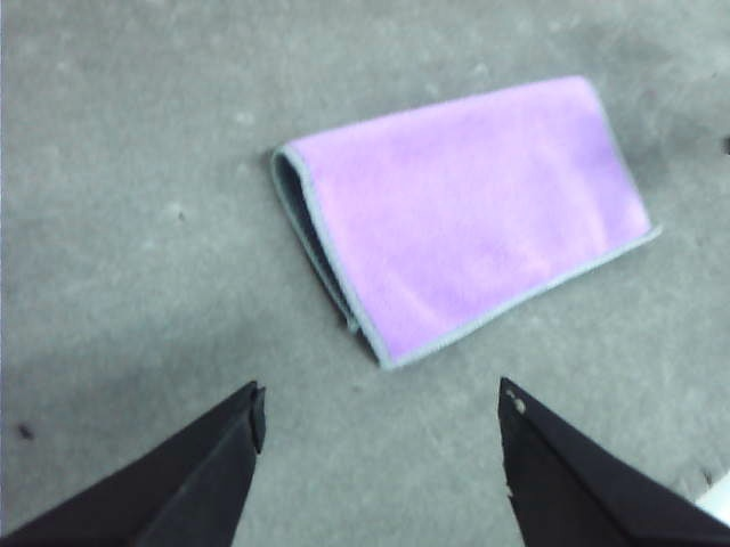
is the cloth seen at <462, 205> thinner than 20 centimetres across
Return JSON. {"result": true}
Camera distance of the cloth seen at <462, 205>, in centimeters? Return JSON. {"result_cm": 31.3}
